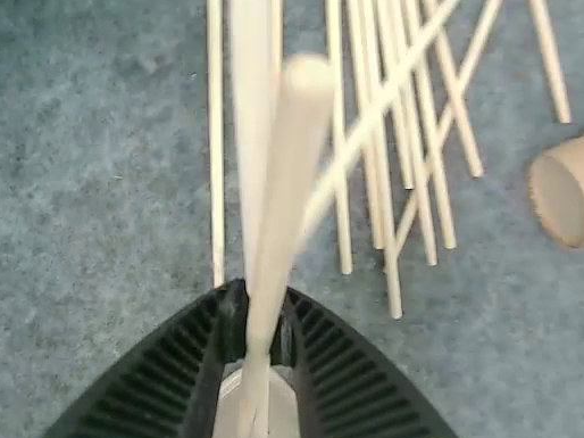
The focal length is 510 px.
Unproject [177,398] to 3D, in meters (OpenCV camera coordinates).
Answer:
(-0.020, 0.032, 0.092)

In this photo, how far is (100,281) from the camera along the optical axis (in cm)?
24.2

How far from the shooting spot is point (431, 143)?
0.257m

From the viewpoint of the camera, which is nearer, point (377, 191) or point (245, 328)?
point (245, 328)

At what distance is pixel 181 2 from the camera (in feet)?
0.710

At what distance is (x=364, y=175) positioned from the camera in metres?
0.261

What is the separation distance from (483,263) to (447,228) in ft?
0.139

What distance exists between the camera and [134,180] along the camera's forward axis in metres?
0.233

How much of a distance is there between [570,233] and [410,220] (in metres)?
0.083

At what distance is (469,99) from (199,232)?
0.154 metres

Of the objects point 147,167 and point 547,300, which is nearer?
point 147,167

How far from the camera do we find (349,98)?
246 mm

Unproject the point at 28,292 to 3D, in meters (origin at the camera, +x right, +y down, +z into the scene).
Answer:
(-0.120, 0.034, 0.236)

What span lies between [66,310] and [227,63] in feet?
0.447

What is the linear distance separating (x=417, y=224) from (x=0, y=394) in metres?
0.223

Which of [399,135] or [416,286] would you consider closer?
[399,135]

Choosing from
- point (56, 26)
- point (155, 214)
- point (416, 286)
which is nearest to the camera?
point (56, 26)

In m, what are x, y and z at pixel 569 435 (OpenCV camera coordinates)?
(0.194, 0.151, 0.357)

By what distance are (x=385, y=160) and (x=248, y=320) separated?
15.5 cm

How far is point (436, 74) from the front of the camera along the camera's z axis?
0.253 m

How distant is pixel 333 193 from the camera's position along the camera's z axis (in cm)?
25.4

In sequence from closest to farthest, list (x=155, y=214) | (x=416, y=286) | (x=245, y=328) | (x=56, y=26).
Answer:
(x=245, y=328), (x=56, y=26), (x=155, y=214), (x=416, y=286)

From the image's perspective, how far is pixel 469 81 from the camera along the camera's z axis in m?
0.262
